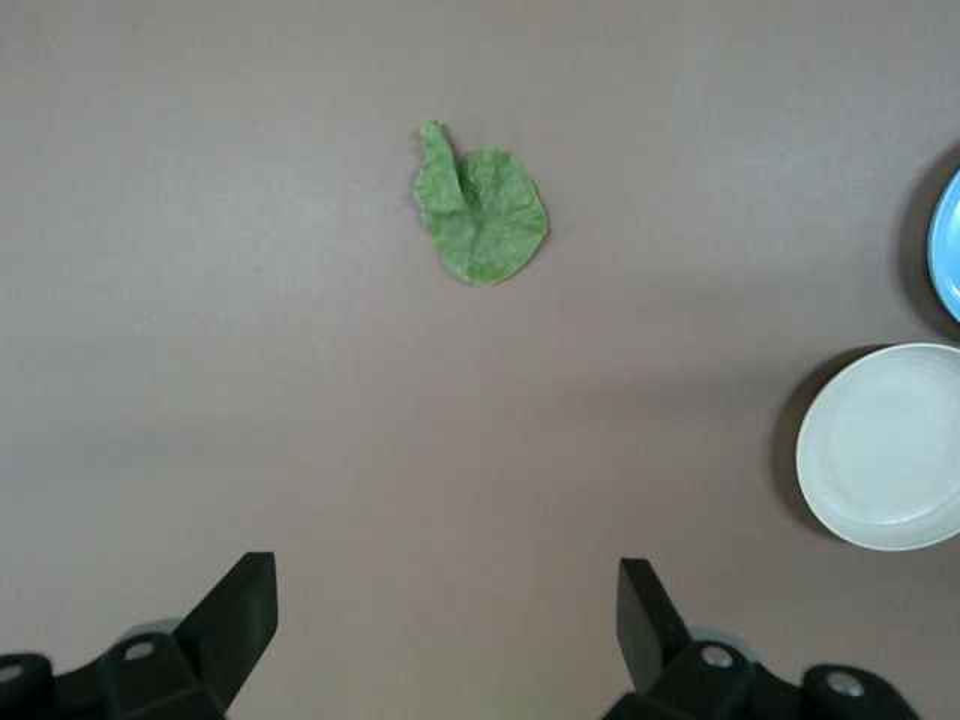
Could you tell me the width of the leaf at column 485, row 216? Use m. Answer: Around 0.097 m across.
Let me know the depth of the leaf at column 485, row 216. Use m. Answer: 0.513 m, roughly.
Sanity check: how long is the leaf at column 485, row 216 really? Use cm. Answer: My estimate is 14.2 cm.
